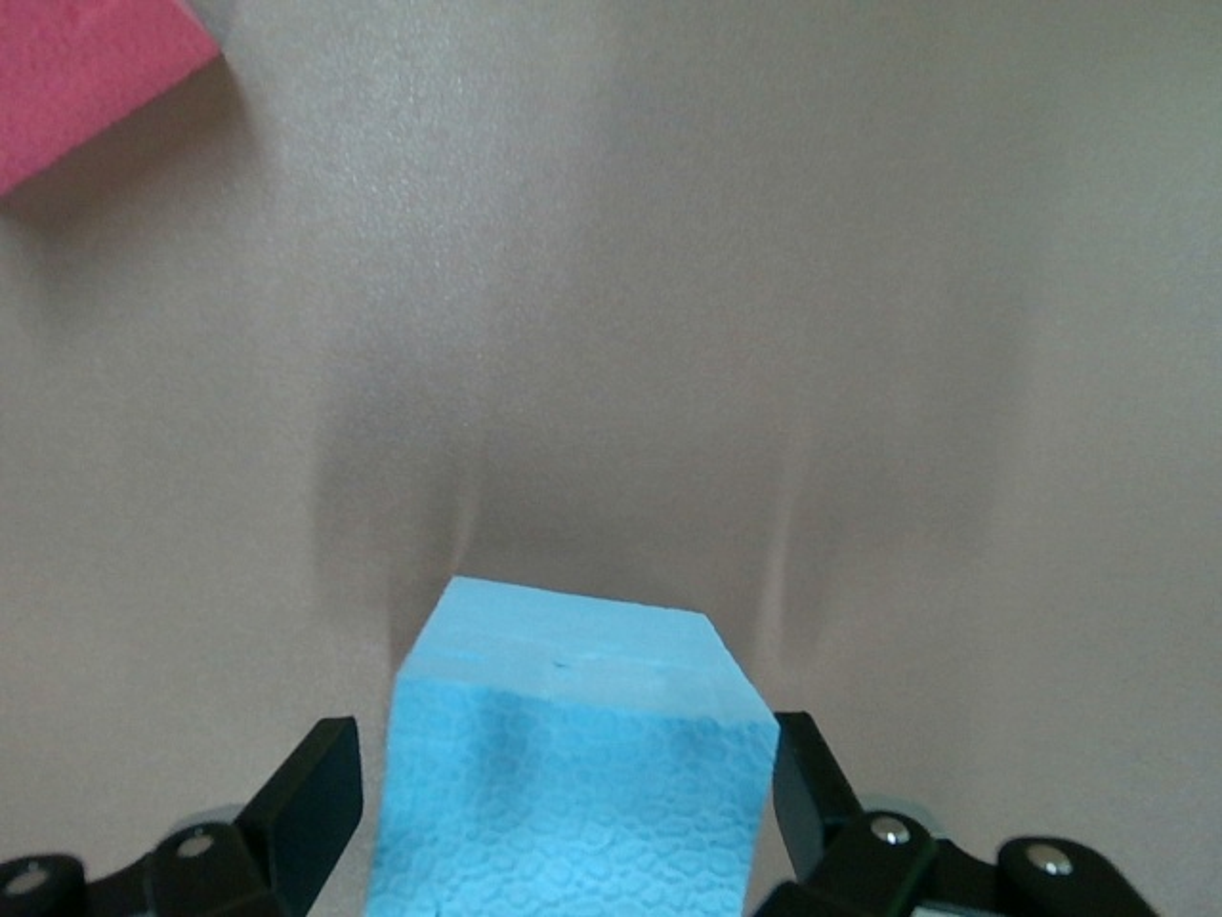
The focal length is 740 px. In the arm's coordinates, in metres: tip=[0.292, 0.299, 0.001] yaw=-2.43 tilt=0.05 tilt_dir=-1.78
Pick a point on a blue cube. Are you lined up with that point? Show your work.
Blue cube: pixel (568, 757)
Spot straight below the gripper: (566, 730)
Offset right in the image ≈ 0.002 m
Offset up in the image ≈ 0.022 m (measured in the arm's xy plane; from this camera angle, the point appears below the landing spot)
Image right, in the arm's axes = (cos(yaw), sin(yaw)) = (cos(-2.43), sin(-2.43)) = (-0.757, -0.653)
Image up, in the arm's axes = (-sin(yaw), cos(yaw)) = (0.653, -0.757)
Move = offset right × image right + offset up × image up = 0.002 × (-0.757, -0.653) + 0.022 × (0.653, -0.757) = (0.013, -0.018) m
New position = tip + move = (0.292, 0.299) + (0.013, -0.018) = (0.305, 0.281) m
Distance to move = √(0.013² + (-0.018)²) = 0.022 m
Lined up (within 0.02 m)? 0.022 ≥ 0.02, so no
